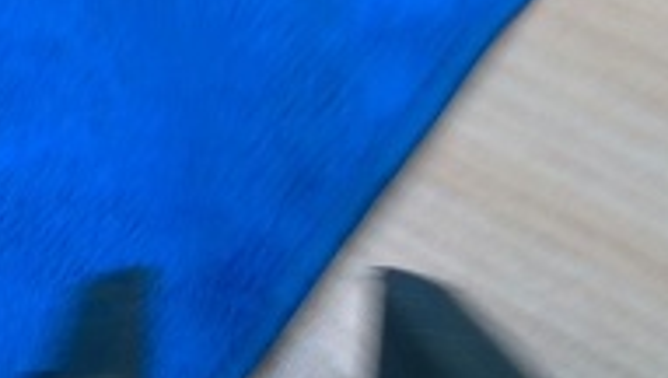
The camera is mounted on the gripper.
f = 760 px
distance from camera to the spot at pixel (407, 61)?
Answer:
16.3 cm
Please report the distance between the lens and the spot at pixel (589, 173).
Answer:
15.3 cm
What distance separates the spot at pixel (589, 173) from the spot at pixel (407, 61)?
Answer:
4.1 cm
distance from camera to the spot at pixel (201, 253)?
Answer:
14.0 cm
